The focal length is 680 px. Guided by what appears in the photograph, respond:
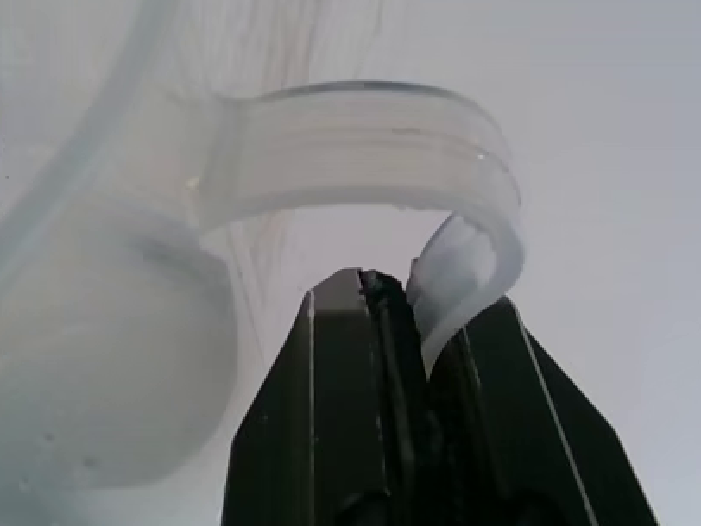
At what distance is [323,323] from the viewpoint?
0.072 meters

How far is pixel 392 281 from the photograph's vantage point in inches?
3.20

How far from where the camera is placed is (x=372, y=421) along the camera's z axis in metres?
0.062

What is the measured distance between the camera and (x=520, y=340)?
71 millimetres

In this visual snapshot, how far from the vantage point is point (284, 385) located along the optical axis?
67mm

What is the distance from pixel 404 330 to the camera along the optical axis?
74 mm

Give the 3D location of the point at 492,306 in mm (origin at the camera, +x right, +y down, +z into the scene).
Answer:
(15, 5, 74)

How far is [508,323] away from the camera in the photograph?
72 mm

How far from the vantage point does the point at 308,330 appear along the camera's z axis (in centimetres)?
7.2

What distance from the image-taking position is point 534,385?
67mm

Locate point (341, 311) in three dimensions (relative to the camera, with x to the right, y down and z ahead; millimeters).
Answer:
(-1, 5, 74)

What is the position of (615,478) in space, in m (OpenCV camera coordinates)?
(0.024, 0.020, 0.063)
